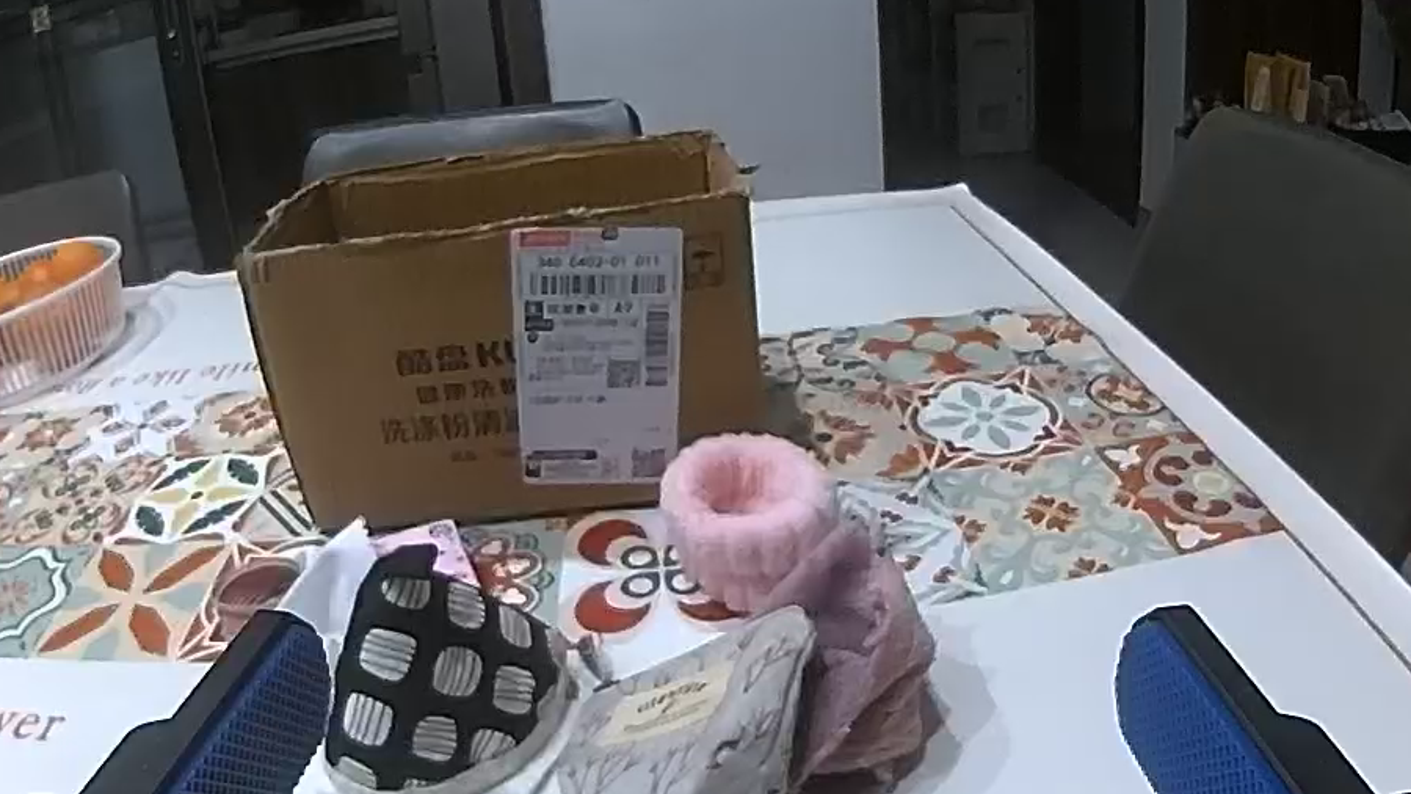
Is the label over 5cm wide?
1) Yes
2) No
1
Would a person carrying the label over to the brown cardboard box at (378, 281) have to move it toward the right or the left side of the photo?
1) left
2) right
1
